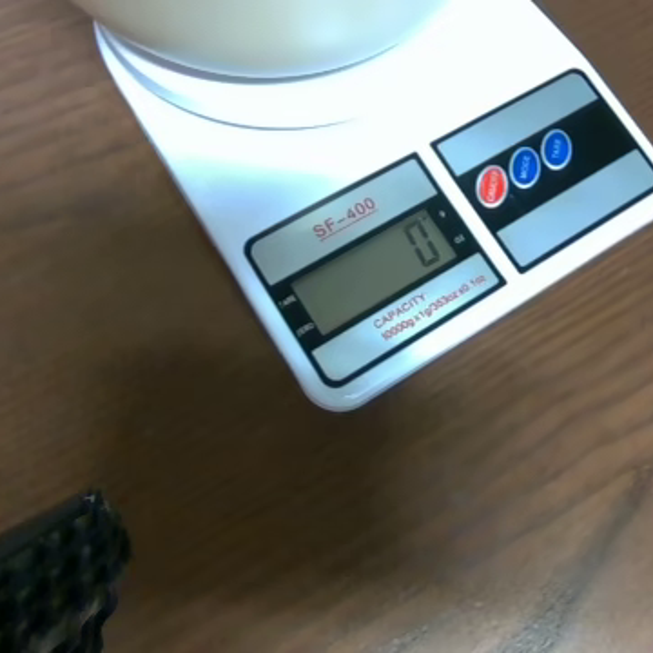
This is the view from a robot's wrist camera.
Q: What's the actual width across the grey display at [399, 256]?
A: 1.9 cm
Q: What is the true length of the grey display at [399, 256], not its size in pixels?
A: Around 5.1 cm, longest side.
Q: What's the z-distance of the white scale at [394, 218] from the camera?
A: Roughly 19.5 cm.
